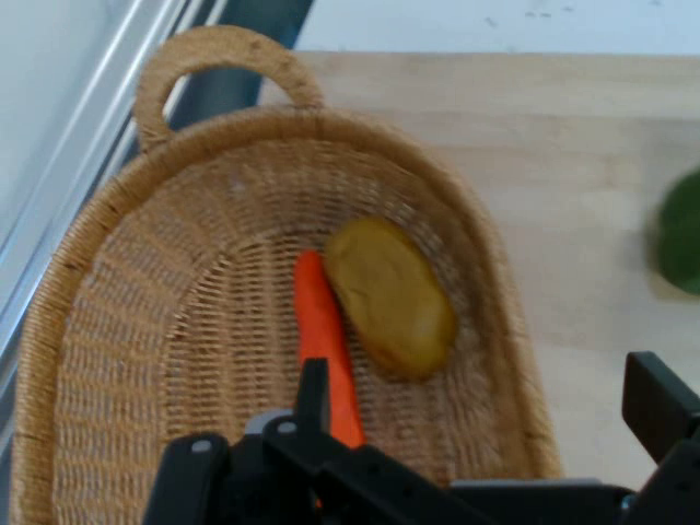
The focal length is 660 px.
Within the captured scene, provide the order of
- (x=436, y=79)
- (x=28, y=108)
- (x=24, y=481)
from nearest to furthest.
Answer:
1. (x=24, y=481)
2. (x=436, y=79)
3. (x=28, y=108)

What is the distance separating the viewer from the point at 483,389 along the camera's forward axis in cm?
32.9

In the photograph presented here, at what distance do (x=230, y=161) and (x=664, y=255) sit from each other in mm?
247

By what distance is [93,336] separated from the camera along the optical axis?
392 mm

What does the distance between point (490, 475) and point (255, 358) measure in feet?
0.50

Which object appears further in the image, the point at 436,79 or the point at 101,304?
the point at 436,79

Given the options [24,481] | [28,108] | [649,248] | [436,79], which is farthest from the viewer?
[28,108]

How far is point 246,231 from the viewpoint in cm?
42.5

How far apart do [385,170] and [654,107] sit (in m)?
0.17

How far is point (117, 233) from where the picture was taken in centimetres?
39.4

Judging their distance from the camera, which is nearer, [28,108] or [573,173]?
[573,173]

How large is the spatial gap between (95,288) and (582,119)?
31.0 cm

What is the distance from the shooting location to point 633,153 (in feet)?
1.29

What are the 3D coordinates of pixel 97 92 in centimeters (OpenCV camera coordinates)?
(-20.1, -13.5, 53.0)

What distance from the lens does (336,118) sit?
36.2 cm

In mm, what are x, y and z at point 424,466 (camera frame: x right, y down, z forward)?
(38, 105, 340)

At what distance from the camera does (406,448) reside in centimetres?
34.5

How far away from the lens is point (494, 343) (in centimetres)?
31.3

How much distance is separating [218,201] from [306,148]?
0.230 ft

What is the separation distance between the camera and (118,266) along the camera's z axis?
1.316ft

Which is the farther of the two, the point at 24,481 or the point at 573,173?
the point at 573,173

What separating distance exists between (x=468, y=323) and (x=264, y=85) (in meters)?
0.24

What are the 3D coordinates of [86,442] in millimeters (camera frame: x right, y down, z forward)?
(-144, 99, 365)
